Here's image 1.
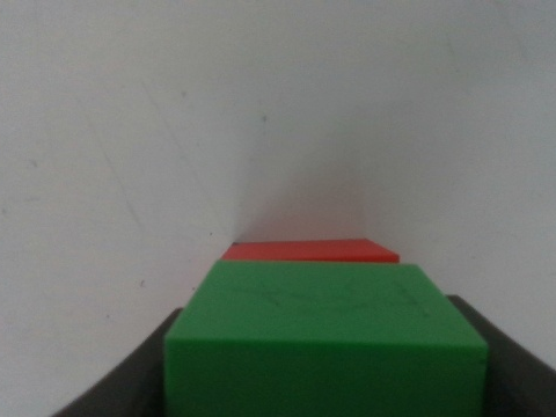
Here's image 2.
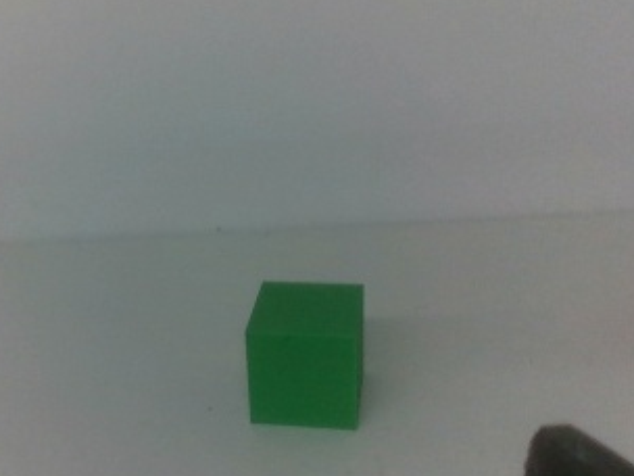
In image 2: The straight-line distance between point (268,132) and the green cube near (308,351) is 24.2 centimeters.
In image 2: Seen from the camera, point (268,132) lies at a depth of 63.7 centimeters.
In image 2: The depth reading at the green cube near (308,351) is 43.0 centimeters.
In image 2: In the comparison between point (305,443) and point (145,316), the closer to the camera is point (305,443).
